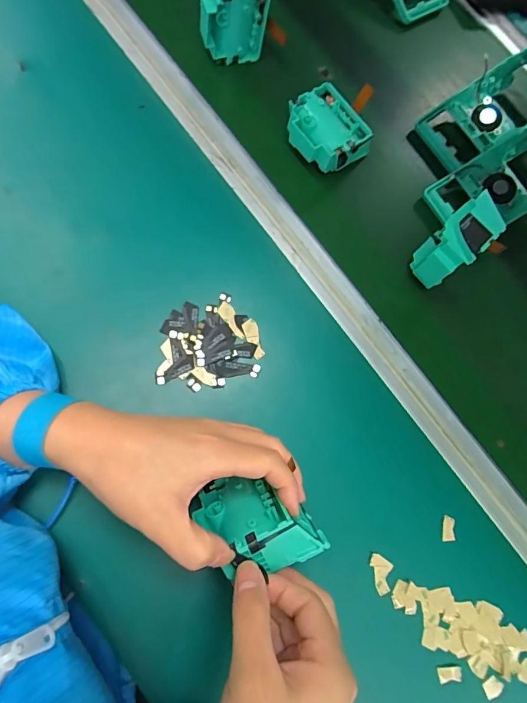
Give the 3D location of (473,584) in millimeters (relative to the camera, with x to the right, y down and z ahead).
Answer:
(178, 197, 352)

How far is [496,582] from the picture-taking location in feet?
1.164

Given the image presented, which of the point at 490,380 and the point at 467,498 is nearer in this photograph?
the point at 467,498

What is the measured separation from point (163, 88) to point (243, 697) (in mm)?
506

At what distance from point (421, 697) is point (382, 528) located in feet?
0.405

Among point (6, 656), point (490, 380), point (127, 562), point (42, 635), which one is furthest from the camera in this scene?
point (490, 380)

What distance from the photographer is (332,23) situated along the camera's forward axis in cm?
52.5

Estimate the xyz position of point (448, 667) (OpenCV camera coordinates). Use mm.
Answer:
(147, 250, 329)

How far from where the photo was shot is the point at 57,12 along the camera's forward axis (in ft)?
1.370

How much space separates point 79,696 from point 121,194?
37.8cm

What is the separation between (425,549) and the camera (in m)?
0.354

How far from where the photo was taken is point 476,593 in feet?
1.149

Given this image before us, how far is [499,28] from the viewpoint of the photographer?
56.4 centimetres

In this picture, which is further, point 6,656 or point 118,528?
point 118,528

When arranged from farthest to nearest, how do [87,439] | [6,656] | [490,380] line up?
[490,380], [87,439], [6,656]

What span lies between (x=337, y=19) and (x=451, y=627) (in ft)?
2.219

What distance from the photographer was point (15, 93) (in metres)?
0.404

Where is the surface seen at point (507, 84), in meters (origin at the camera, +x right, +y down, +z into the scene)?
(0.301, -0.330, 0.512)

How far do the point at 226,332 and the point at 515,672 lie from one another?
1.198 feet

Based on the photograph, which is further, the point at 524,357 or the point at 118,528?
the point at 524,357

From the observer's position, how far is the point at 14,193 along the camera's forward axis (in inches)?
14.96

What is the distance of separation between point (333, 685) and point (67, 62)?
550 mm

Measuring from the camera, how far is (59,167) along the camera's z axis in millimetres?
394
